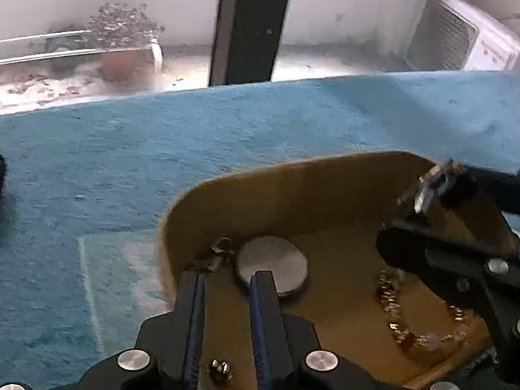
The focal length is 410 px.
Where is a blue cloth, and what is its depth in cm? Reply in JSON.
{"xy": [60, 279], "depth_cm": 18.6}
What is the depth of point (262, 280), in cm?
11.0
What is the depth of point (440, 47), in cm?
182.0
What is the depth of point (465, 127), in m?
0.329
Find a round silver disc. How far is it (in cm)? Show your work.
Pixel: (276, 255)
Edges: (237, 252), (307, 277)
Size in the image = √((307 − 237)² + (277 − 252)²) = 74 px
Real size ≈ 3.6 cm
Depth = focal length × real size / size in the image = 410 × 3.6 / 74 = 19.9 cm
